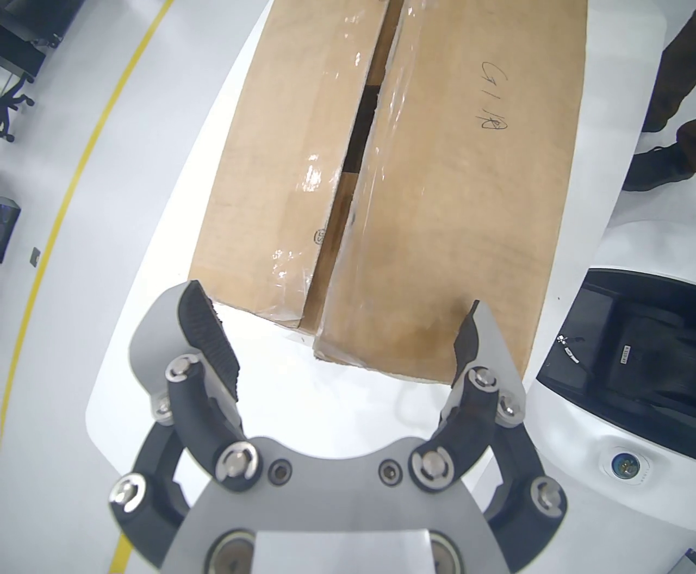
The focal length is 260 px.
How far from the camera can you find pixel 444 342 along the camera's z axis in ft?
0.458

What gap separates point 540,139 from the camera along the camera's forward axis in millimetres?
155

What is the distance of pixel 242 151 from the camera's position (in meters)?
0.205

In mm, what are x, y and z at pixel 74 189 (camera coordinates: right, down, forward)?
(-1746, -656, 1582)

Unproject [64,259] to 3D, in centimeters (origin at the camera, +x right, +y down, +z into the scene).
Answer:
(-173.7, -19.2, 152.7)

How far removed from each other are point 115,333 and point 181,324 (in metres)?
0.515

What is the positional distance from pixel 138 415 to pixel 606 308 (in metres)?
0.967

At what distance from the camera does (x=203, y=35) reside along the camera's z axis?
1.397m

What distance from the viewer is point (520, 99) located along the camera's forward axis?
153 mm

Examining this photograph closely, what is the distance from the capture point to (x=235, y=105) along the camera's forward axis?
424 millimetres

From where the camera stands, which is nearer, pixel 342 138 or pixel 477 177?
pixel 477 177

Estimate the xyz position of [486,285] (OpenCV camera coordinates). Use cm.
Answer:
(8.4, -0.2, 14.4)

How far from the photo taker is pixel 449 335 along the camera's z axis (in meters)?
0.140

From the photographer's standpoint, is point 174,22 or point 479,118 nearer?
point 479,118

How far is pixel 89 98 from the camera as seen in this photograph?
1674 mm

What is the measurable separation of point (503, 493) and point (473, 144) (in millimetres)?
164

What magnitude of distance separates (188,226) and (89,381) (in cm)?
156.8

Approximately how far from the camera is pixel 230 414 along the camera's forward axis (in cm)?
8.3

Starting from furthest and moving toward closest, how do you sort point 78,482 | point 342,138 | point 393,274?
1. point 78,482
2. point 342,138
3. point 393,274

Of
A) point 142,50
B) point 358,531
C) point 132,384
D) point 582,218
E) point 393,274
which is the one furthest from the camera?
point 142,50

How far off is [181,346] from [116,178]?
198.7 centimetres

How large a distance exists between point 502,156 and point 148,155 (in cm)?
184.3

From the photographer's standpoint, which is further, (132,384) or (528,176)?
(132,384)
